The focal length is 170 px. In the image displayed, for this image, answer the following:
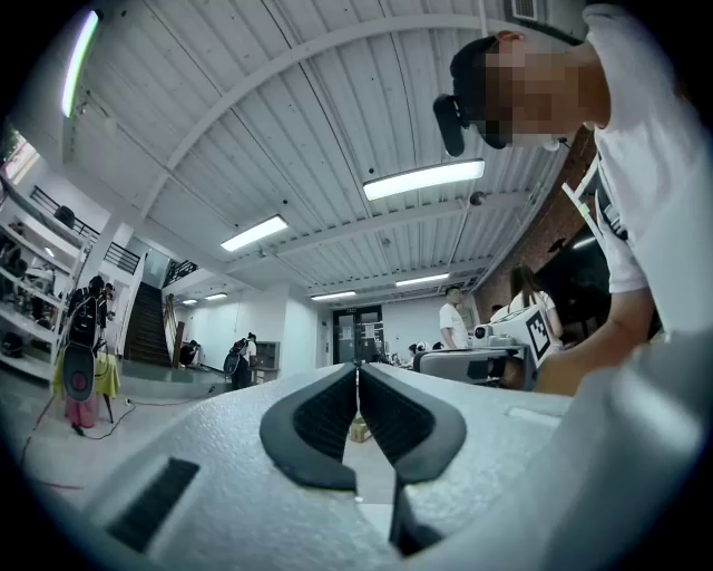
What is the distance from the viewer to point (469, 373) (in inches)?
5.20

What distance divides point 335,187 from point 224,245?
69.63 inches

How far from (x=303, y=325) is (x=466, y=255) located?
4524mm

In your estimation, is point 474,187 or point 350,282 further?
point 350,282

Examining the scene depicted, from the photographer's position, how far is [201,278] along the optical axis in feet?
11.62

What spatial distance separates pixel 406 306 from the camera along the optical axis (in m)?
4.70

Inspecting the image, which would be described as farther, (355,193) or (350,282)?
(350,282)

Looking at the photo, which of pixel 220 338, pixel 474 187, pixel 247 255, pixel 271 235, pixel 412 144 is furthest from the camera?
pixel 220 338

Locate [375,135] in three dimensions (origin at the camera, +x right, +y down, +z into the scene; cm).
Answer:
(19.2, -146.1, 134.9)

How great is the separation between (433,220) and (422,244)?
70.1 cm

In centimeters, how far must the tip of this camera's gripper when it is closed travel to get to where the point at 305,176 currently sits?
215.7

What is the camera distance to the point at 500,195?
6.355 ft

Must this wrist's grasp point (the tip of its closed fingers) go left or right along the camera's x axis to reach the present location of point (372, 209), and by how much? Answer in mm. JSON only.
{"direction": "right", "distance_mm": 221}

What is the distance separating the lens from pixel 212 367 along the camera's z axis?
3.79m

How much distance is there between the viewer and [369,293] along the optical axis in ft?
15.29

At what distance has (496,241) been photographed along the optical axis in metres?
3.08

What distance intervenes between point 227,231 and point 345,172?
7.138 ft

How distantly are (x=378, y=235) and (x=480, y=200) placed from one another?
66.29 inches

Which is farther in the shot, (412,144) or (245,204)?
(245,204)

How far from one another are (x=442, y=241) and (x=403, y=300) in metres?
2.15

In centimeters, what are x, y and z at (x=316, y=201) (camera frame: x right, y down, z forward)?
(-52.7, -108.2, 207.7)

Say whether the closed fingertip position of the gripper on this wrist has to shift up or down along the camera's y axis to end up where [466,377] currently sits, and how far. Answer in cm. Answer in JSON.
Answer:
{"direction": "down", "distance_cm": 3.7}

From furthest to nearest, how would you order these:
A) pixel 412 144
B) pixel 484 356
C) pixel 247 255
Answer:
pixel 247 255 > pixel 412 144 > pixel 484 356

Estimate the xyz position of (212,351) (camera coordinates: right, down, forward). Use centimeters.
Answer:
(-437.5, 210.1, 396.4)

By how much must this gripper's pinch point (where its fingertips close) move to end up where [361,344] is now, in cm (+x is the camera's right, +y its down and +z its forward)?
(12.9, 167.8, 446.4)

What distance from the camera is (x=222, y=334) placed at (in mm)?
4078

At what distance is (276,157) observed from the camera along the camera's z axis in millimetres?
1460
